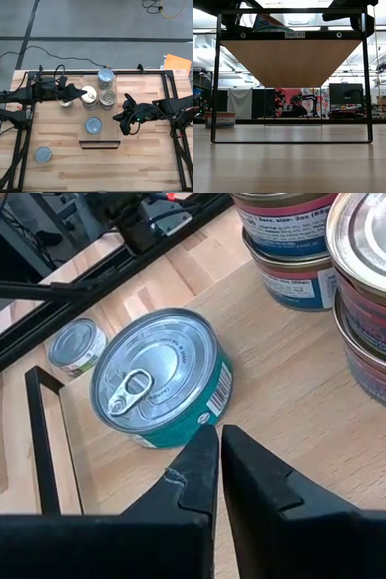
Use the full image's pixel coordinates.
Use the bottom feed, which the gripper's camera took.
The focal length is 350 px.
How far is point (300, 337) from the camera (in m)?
0.213
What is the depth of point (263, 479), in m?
0.070
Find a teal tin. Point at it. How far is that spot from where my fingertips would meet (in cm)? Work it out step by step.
Where the fingertips would meet: pixel (224, 443), depth ≈ 10.9 cm
Teal tin: pixel (160, 386), depth ≈ 20.1 cm
Forward = object depth − fingertip depth = 20.1 − 10.9 = 9.2 cm
Right of the fingertips ≈ -2.8 cm
Down from the fingertips ≈ -1.7 cm
Straight-line distance = √(forward² + right² + down²) = √(9.2² + (-2.8)² + (-1.7)²) = 9.8 cm
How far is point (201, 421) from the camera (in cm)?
19.8
